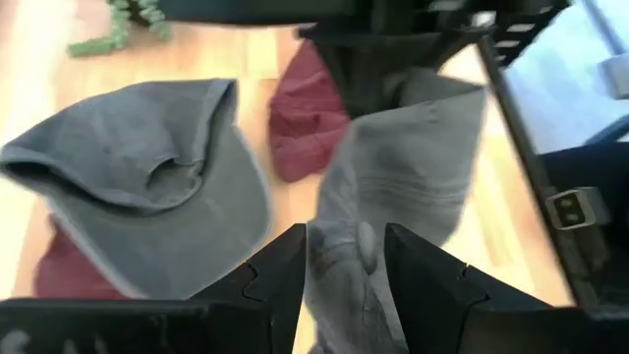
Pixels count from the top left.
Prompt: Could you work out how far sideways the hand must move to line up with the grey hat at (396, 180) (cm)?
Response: 2.4 right

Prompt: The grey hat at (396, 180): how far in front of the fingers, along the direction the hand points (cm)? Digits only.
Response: 3.2

